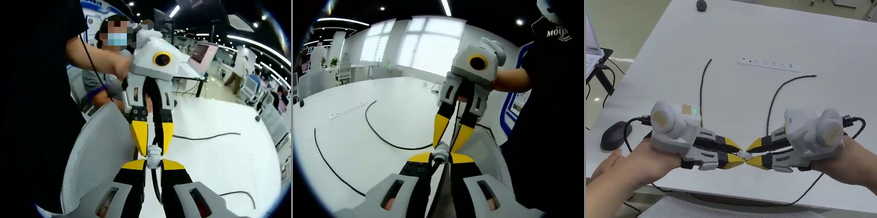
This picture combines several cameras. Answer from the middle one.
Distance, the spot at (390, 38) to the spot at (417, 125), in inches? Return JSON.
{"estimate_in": 145.9}
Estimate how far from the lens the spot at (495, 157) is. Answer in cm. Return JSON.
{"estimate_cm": 22.0}
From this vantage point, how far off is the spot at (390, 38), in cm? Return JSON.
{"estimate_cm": 240.6}
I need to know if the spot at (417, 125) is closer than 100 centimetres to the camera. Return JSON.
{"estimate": true}
